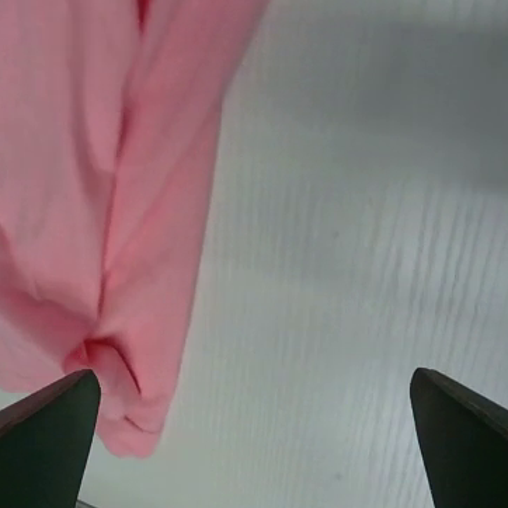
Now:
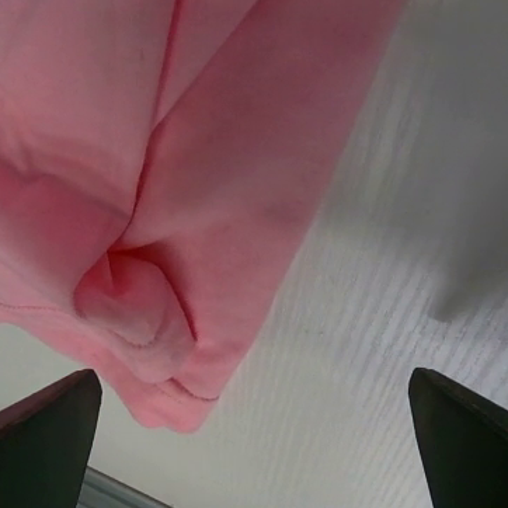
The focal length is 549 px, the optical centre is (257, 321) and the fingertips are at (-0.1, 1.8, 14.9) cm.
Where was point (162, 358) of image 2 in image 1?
[118, 403]
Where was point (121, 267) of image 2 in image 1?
[92, 350]
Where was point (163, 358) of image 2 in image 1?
[118, 403]
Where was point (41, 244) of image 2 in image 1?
[46, 339]
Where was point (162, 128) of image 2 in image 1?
[108, 274]
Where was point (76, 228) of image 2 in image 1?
[65, 329]
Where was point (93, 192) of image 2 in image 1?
[74, 309]
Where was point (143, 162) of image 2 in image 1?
[100, 292]
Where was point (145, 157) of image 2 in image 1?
[100, 289]
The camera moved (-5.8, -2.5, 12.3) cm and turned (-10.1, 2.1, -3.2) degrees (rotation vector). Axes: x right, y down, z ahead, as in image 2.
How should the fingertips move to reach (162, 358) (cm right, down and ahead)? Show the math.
In image 1: (118, 403)
Lens distortion: small
Corrected for the turn = (118, 403) rotated by (10.1, -2.1, 3.2) degrees = (96, 298)
Disparity in x = 96 − 162 = -66 px
Pixels from centre = 96 − 257 = -161 px
Depth = (focal length × move right − pixels from centre × move ahead) ÷ disparity = (549 × (-5.8) − (-161) × 12.3) ÷ (-66) = (-3184.2 − (-1980.3)) ÷ (-66) = -1203.9 ÷ (-66) = 18.2 cm
Right of the camera = (x − centre x) × depth ÷ focal length = (162 − 257) × 18.2 ÷ 549 = -3.1 cm
Down from the camera = (y − centre y) × depth ÷ focal length = (358 − 321) × 18.2 ÷ 549 = 1.2 cm
Offset = (right, down, depth) − fingertips = (-3.1, 1.2, 18.2) − (-0.1, 1.8, 14.9) = (-3.0, -0.6, 3.3) cm
If I closed now, would that point be between the fingertips? no
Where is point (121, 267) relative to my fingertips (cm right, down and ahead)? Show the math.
In image 1: (92, 350)
Lens distortion: small
Corrected for the turn = (92, 350) rotated by (10.1, -2.1, 3.2) degrees = (70, 243)
Disparity in x = 70 − 121 = -51 px
Pixels from centre = 70 − 257 = -187 px
Depth = (focal length × move right − pixels from centre × move ahead) ÷ disparity = (549 × (-5.8) − (-187) × 12.3) ÷ (-51) = (-3184.2 − (-2300.1)) ÷ (-51) = -884.1 ÷ (-51) = 17.3 cm
Right of the camera = (x − centre x) × depth ÷ focal length = (121 − 257) × 17.3 ÷ 549 = -4.3 cm
Down from the camera = (y − centre y) × depth ÷ focal length = (267 − 321) × 17.3 ÷ 549 = -1.7 cm
Offset = (right, down, depth) − fingertips = (-4.3, -1.7, 17.3) − (-0.1, 1.8, 14.9) = (-4.2, -3.5, 2.4) cm
If I closed now, would that point be between the fingertips? no
